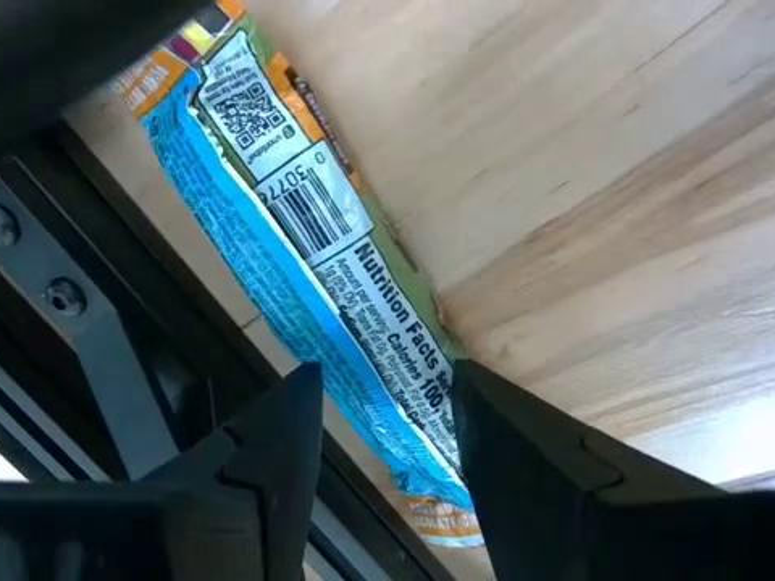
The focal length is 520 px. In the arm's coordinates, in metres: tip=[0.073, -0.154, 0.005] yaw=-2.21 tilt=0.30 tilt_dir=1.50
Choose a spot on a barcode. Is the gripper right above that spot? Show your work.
Barcode: at (309, 210)
Going straight down, the gripper lands at: (399, 360)
Error right in the image ≈ -0.021 m
Error up in the image ≈ 0.033 m
Image right, in the arm's axes = (cos(yaw), sin(yaw)) = (cos(-2.21), sin(-2.21)) = (-0.597, -0.803)
Image up, in the arm's axes = (-sin(yaw), cos(yaw)) = (0.803, -0.597)
Move = error right * image right + error up * image up = -0.021 * (-0.597, -0.803) + 0.033 * (0.803, -0.597) = (0.039, -0.003) m
Goal = tip + move = (0.073, -0.154) + (0.039, -0.003) = (0.112, -0.157) m
Distance to move = sqrt(0.039^2 + (-0.003)^2) = 0.039 m
Lined up (within 0.02 m)? 0.039 >= 0.02, so no
